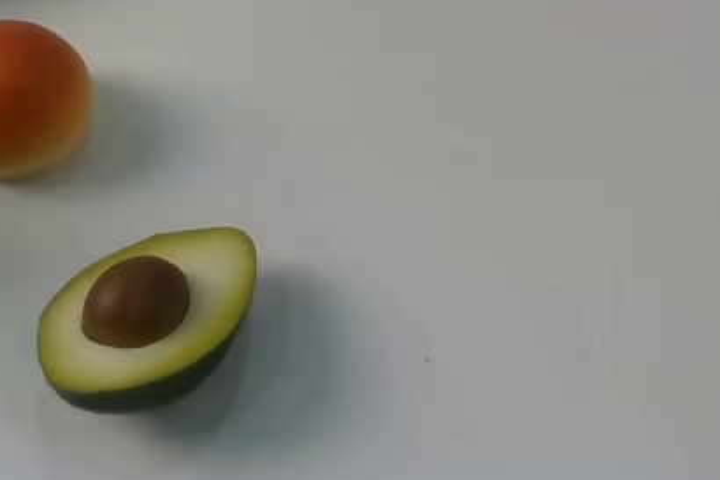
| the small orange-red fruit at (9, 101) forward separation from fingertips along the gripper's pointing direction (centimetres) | 28.5 |
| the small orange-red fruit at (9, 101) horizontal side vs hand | left |
